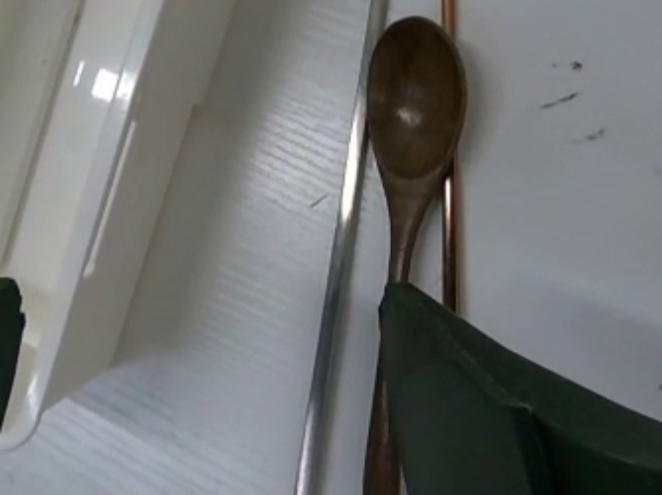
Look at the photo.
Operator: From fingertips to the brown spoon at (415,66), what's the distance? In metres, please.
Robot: 0.119m.
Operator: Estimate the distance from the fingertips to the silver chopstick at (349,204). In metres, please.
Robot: 0.116m.
